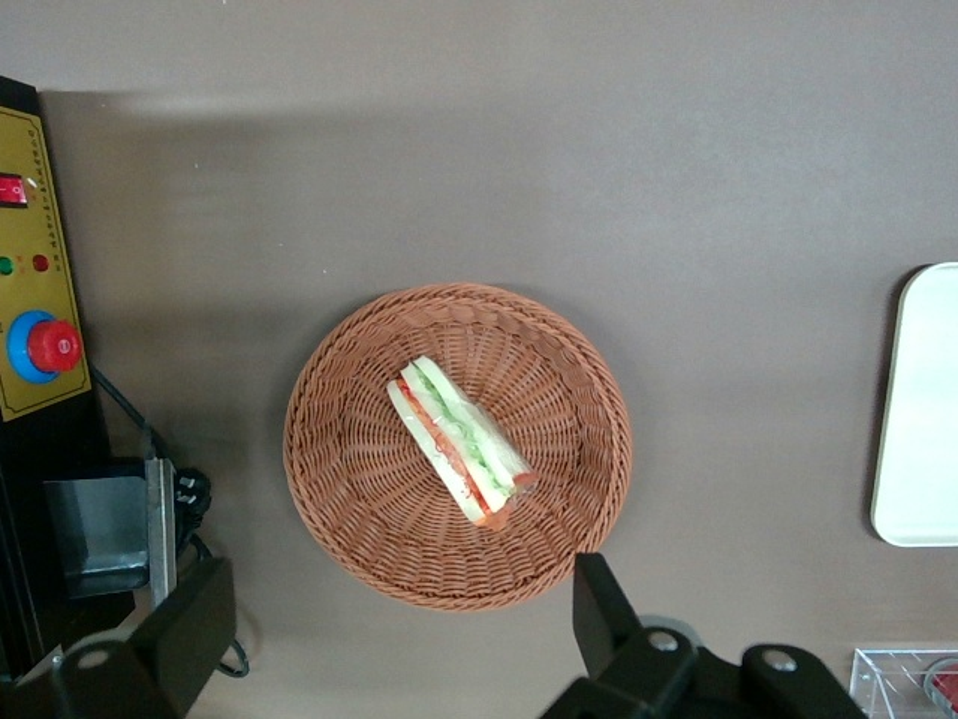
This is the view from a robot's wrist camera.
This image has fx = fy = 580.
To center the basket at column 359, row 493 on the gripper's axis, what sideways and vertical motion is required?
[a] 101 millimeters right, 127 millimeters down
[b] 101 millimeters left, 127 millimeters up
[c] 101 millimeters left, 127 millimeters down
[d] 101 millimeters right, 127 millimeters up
c
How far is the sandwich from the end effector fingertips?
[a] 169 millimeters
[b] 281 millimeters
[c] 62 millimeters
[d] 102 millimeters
b
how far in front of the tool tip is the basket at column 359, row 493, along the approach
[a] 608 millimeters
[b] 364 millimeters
b
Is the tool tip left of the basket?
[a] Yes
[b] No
b
